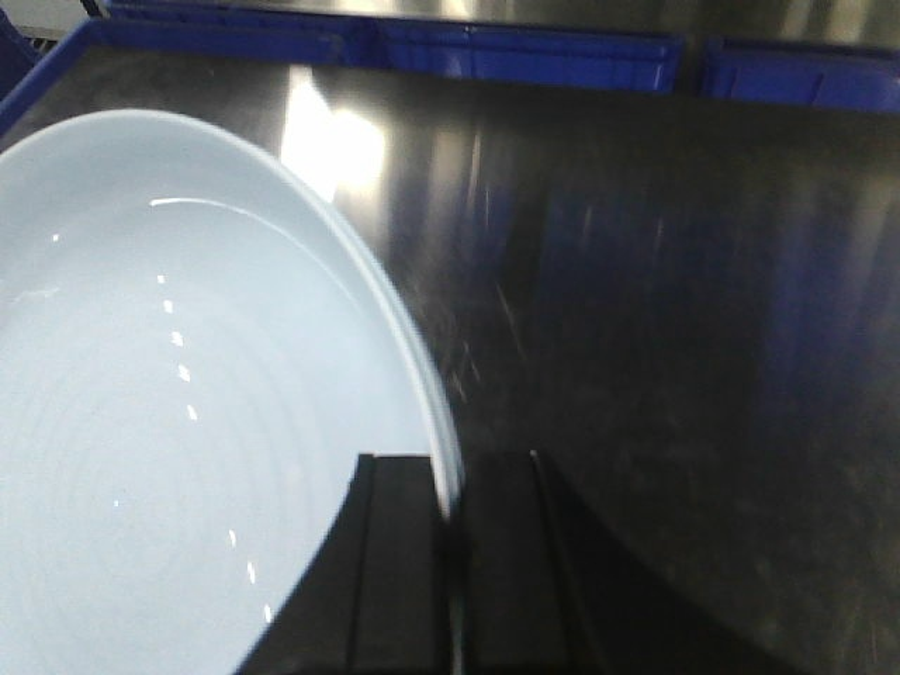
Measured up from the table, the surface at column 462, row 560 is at 20.6 centimeters.
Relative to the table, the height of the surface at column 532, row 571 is 20.7 centimeters.
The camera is 29.5 centimeters above the table.
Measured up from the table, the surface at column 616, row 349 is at 0.0 centimeters.
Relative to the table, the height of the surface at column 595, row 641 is 21.9 centimeters.
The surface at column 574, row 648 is 21.6 centimeters above the table.
